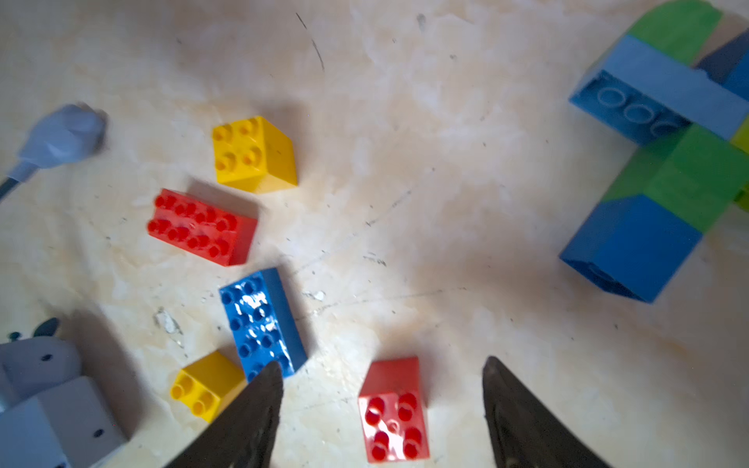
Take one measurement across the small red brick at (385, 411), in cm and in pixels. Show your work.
Actual span ≈ 3.3 cm
Endpoints: (359, 415), (425, 407)
Apparent span = √((425 - 359)² + (415 - 407)²) = 66 px
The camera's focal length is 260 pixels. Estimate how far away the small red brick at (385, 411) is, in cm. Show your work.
Depth = focal length · actual span / apparent span = 260 · 3.3 / 66 = 13.0 cm
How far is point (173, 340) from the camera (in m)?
0.193
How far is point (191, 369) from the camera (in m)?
0.163
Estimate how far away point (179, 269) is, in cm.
19.4
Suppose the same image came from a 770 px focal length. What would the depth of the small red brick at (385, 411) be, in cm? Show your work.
Depth = focal length · actual span / apparent span = 770 · 3.3 / 66 = 38.5 cm
